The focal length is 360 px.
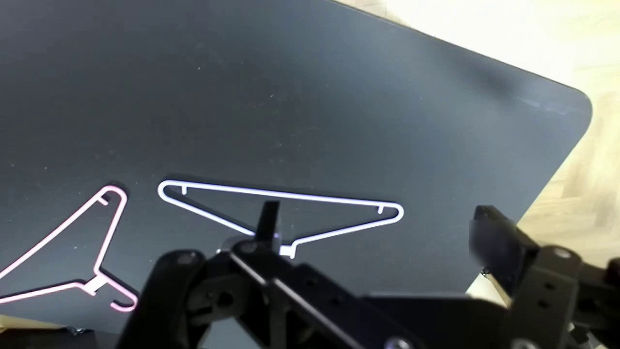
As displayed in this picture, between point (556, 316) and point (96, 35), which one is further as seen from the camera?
point (96, 35)

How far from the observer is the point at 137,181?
1.774ft

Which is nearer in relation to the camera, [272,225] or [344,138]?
[272,225]

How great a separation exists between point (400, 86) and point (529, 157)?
242mm

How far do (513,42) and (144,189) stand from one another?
1.330 meters

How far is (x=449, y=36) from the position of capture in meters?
1.267

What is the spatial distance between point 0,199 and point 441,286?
76.3 cm

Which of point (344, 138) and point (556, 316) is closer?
point (556, 316)

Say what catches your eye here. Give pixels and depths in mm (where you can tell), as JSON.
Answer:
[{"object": "pink-magenta hanger", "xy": [112, 233]}, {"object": "table", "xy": [290, 96], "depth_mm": 485}]

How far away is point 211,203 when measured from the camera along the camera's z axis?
1.853 ft

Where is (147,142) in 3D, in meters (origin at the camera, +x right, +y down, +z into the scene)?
(-0.236, -0.049, 0.510)

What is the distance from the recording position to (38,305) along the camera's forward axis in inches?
26.25

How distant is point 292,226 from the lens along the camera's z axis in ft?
1.951

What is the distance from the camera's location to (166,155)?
1.710 feet

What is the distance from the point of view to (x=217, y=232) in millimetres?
594

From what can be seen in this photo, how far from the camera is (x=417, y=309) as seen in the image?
90 mm

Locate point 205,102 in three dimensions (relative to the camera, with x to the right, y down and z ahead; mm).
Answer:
(-145, -100, 484)

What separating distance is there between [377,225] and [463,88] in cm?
25.3
